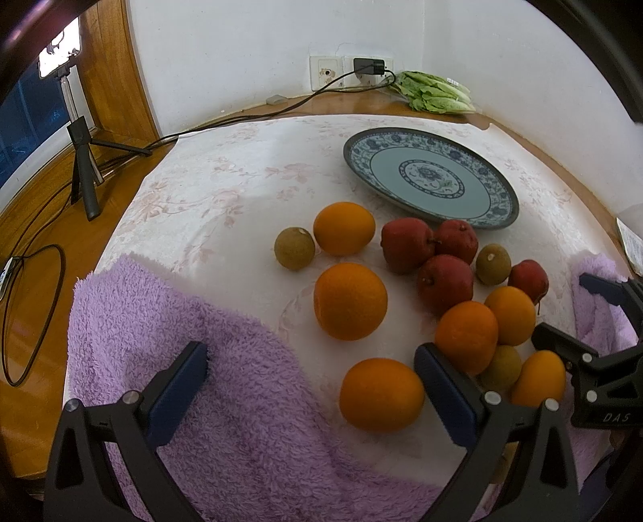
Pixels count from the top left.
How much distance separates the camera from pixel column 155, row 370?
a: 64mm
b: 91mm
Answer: b
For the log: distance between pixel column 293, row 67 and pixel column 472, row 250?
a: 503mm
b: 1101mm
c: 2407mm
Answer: a
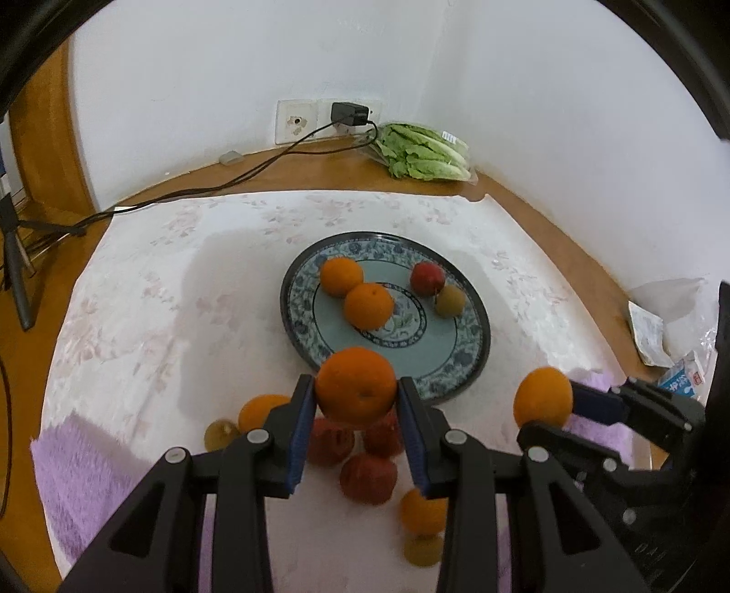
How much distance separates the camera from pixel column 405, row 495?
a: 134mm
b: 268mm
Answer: a
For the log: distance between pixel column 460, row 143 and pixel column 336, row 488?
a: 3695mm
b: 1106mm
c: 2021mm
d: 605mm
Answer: d
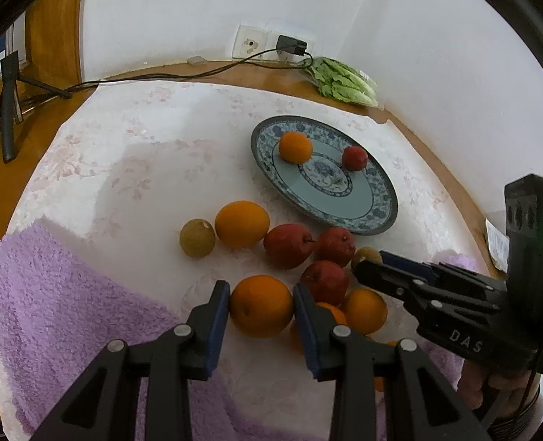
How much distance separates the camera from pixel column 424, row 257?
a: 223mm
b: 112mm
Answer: a
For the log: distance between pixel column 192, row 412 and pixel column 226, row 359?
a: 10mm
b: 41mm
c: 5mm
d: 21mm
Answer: b
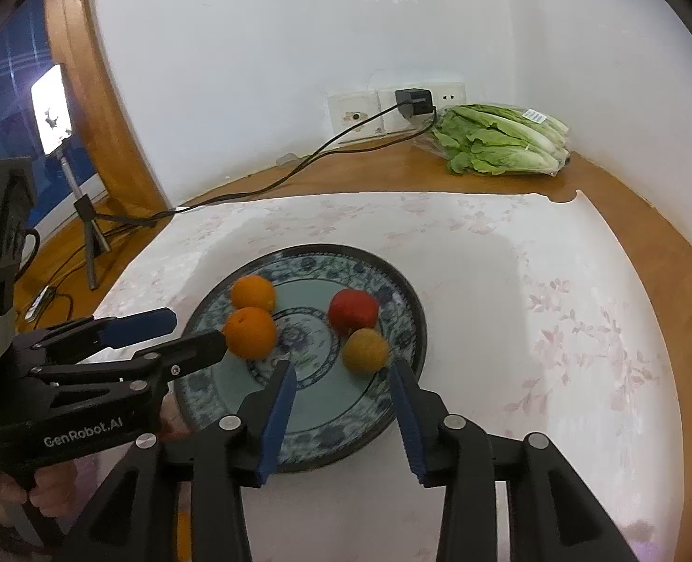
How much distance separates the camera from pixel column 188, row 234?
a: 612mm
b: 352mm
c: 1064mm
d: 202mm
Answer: b
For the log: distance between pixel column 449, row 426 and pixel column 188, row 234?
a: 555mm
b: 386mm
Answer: b
